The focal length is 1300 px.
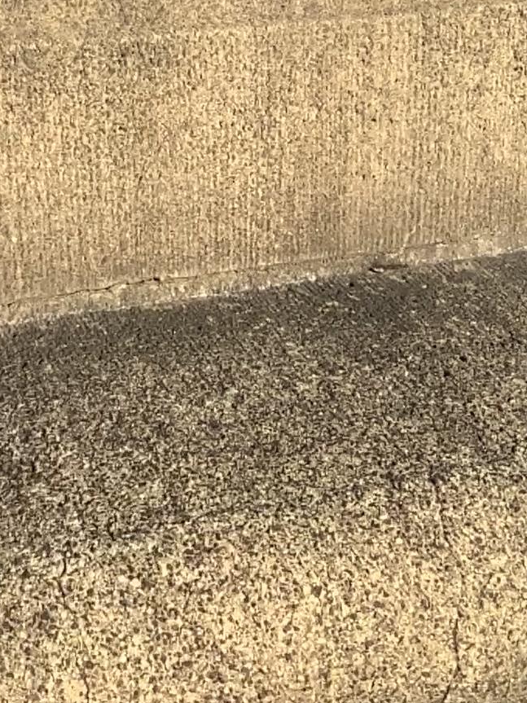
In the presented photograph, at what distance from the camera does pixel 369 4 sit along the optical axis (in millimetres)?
772

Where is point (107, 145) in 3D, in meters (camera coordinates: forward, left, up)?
(0.73, 0.09, 0.12)

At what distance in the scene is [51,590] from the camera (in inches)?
22.7

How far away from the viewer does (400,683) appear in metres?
0.63

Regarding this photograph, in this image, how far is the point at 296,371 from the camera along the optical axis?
2.39 feet

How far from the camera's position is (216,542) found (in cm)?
61

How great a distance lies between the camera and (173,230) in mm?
775

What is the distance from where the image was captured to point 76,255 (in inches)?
29.8

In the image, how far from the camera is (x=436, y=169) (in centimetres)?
83

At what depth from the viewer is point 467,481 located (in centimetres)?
66

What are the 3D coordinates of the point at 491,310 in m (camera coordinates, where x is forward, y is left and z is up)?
(0.81, -0.14, 0.03)
